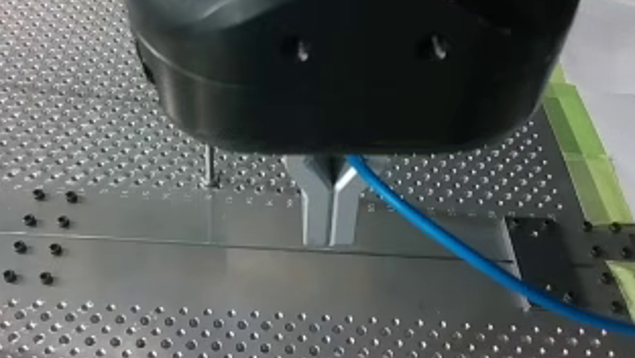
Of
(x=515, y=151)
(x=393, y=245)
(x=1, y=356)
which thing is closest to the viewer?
(x=1, y=356)

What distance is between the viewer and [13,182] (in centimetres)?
58.0

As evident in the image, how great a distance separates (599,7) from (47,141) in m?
0.765

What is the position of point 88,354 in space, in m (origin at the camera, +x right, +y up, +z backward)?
(-0.180, -0.139, -0.476)

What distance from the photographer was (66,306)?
1.647 feet

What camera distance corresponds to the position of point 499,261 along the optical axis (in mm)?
588

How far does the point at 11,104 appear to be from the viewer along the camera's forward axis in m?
0.648

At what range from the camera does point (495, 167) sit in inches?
26.27

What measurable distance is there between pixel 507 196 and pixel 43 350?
1.498ft

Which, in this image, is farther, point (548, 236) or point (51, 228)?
point (548, 236)

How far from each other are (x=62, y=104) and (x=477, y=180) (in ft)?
1.470

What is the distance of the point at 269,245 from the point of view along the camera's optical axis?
56.9cm

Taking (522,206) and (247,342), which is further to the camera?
(522,206)

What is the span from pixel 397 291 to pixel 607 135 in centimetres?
35.3

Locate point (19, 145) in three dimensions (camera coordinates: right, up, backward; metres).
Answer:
(-0.301, 0.034, -0.612)

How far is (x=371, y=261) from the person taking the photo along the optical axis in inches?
22.41

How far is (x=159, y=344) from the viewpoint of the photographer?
0.489 meters
